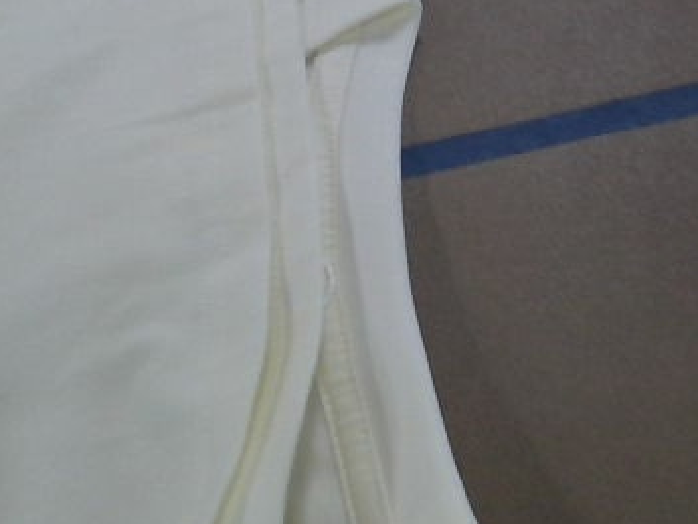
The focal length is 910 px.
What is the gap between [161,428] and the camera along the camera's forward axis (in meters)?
0.220

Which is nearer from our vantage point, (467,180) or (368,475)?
(368,475)

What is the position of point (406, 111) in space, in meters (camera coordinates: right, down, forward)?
(0.016, -0.042, 0.259)

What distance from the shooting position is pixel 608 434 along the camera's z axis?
0.694 feet

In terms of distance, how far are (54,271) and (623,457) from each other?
0.502ft

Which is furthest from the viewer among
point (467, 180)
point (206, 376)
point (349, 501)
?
point (467, 180)

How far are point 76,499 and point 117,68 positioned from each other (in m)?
0.129

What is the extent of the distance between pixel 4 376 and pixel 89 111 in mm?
82

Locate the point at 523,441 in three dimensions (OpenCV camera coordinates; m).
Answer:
(0.041, 0.043, 0.213)

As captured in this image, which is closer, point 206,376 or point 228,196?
point 206,376

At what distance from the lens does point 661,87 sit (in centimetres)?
25.1

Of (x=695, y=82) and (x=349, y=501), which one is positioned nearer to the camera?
(x=349, y=501)

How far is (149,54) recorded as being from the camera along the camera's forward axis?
0.277m

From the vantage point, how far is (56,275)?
0.804 feet

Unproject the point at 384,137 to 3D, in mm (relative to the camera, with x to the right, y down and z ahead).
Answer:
(10, -34, 251)

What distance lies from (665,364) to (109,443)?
0.447 feet

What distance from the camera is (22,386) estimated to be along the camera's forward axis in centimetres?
23.4

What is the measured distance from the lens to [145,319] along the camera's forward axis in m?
0.236

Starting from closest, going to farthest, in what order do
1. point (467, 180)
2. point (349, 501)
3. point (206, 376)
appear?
point (349, 501) → point (206, 376) → point (467, 180)

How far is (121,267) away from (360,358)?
73 millimetres

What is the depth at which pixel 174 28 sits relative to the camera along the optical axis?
280 mm

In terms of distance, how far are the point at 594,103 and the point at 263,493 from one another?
0.138 meters

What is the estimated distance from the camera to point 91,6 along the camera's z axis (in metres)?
0.290
